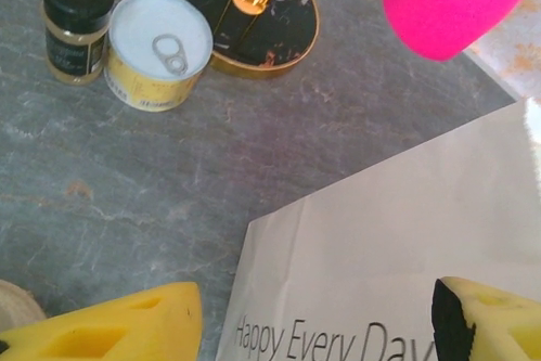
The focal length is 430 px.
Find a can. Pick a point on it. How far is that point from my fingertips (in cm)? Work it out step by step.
Where the fingertips would meet: at (314, 300), depth: about 9.4 cm
Can: at (160, 38), depth: about 31.7 cm
Ahead = object depth - fingertip depth = 31.7 - 9.4 = 22.3 cm
Right of the fingertips: about -11.2 cm
Down from the fingertips: about -11.3 cm
Total distance = sqrt(ahead^2 + right^2 + down^2) = sqrt(22.3^2 + (-11.2)^2 + (-11.3)^2) = 27.4 cm
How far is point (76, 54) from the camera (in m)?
0.294
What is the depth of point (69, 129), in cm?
32.4
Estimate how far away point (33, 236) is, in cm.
29.1
